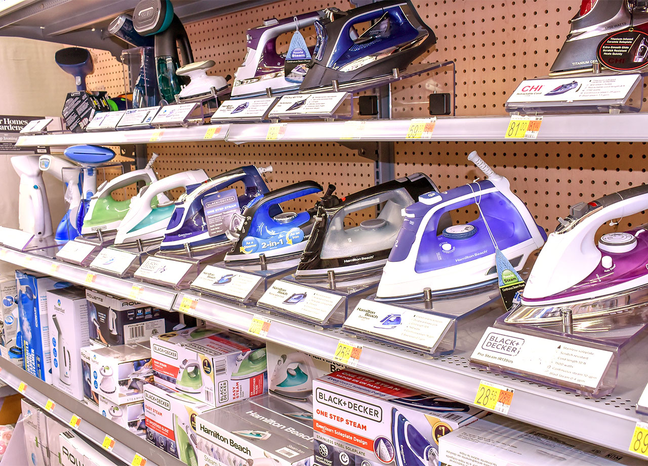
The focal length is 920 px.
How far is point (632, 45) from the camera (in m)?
1.208
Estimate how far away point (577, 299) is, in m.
1.225
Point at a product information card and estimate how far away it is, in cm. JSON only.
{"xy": [543, 357], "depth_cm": 116.5}
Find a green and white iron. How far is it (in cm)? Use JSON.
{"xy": [115, 208], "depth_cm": 217.7}
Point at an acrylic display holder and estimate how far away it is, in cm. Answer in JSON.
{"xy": [422, 321], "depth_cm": 129.9}
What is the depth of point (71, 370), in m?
2.169
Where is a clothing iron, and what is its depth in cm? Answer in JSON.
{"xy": [458, 242], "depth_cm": 142.2}
